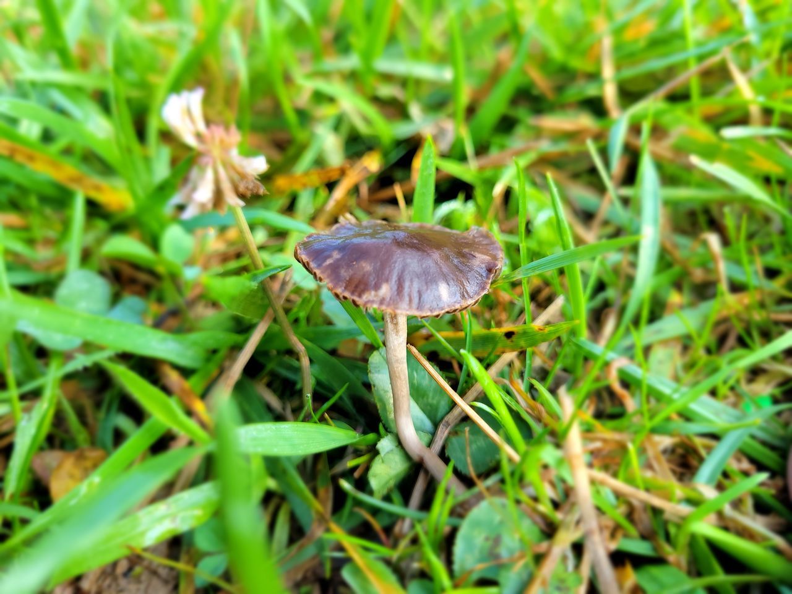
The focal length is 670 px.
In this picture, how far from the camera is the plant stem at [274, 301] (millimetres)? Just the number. 110
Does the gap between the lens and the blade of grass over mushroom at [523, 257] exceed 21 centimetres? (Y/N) N
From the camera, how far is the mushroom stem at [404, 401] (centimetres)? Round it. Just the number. 10
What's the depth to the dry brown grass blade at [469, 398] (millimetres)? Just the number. 107
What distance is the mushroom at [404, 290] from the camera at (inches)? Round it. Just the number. 4
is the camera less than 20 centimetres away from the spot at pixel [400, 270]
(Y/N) Y
